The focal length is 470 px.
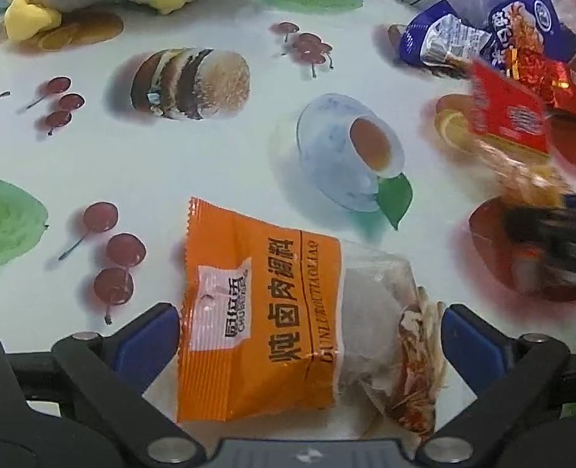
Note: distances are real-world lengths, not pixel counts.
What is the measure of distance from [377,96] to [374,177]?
9.0cm

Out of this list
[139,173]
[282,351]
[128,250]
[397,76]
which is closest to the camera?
[282,351]

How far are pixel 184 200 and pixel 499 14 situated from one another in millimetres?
330

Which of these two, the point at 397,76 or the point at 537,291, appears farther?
the point at 397,76

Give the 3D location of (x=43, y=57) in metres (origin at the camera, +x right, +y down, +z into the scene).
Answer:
(-0.194, -0.134, 0.313)

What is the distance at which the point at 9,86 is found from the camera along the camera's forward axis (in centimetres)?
28.5

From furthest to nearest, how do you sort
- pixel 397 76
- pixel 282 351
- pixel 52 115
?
pixel 397 76 → pixel 52 115 → pixel 282 351

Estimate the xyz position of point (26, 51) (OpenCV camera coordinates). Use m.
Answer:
(-0.213, -0.142, 0.315)

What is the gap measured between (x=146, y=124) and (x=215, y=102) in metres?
0.050

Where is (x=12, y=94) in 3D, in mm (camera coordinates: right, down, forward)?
(-195, -94, 279)

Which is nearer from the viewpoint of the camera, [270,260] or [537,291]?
[270,260]

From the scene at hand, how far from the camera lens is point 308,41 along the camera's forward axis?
0.365 meters

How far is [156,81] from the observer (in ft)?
1.011

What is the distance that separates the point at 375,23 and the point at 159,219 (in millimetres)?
302

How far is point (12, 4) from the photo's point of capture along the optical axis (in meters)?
0.291

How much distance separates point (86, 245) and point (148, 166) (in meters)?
0.063

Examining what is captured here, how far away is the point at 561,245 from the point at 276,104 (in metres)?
0.203

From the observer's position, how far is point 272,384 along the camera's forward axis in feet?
0.454

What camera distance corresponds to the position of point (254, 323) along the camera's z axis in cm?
14.5

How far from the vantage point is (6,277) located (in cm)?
18.7

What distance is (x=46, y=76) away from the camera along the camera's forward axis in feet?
0.976

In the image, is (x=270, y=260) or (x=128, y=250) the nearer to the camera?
(x=270, y=260)

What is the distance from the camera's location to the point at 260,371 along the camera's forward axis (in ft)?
0.454
